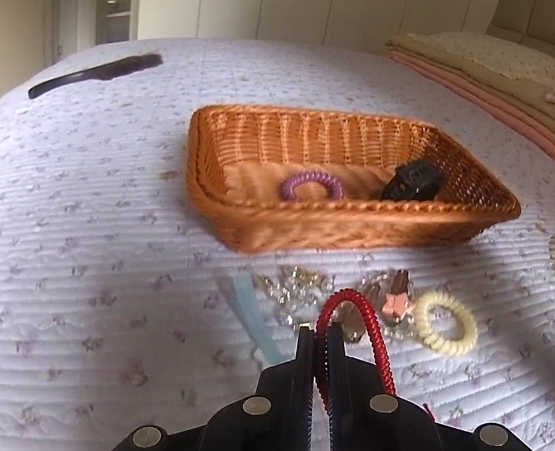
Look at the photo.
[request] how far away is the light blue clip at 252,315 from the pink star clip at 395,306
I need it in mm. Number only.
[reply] 96
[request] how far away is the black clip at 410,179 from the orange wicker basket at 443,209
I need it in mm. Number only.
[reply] 35
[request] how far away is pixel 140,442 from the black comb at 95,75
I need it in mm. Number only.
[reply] 796
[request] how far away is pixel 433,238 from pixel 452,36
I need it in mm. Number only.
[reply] 1327
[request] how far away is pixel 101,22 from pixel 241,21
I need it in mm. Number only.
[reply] 2402
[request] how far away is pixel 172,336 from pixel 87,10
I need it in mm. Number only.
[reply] 3991
